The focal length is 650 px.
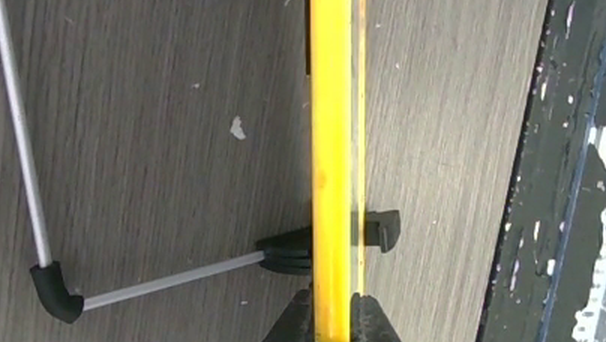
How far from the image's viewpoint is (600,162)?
44.4 cm

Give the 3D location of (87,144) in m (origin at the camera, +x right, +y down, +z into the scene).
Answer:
(-0.085, -0.010, 0.264)

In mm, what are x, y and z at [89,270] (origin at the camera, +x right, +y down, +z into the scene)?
(-88, 41, 270)

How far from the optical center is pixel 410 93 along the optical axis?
349 millimetres

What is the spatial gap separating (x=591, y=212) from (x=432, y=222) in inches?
5.96

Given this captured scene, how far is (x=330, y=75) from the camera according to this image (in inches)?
3.66

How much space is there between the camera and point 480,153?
1.256 ft

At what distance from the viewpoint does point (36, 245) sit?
10.13 inches

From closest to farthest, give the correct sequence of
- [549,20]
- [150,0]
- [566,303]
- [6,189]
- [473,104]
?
[6,189] < [150,0] < [473,104] < [549,20] < [566,303]

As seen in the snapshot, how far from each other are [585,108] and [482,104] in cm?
9.8

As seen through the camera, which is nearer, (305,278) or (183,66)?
(183,66)

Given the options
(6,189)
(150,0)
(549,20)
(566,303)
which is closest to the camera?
(6,189)

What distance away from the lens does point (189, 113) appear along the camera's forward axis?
0.935 ft

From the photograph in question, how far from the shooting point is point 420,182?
361 millimetres

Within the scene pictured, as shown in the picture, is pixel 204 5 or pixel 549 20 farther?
pixel 549 20

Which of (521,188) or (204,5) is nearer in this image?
(204,5)

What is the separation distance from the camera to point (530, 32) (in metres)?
0.392

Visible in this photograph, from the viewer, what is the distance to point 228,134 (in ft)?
0.972

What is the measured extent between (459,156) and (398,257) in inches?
2.75

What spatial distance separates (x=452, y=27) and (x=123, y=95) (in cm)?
18.4

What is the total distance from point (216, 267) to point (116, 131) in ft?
0.248

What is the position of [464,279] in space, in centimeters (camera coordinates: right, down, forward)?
(10.0, 6.7, 39.0)

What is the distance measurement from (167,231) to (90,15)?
9.3 cm
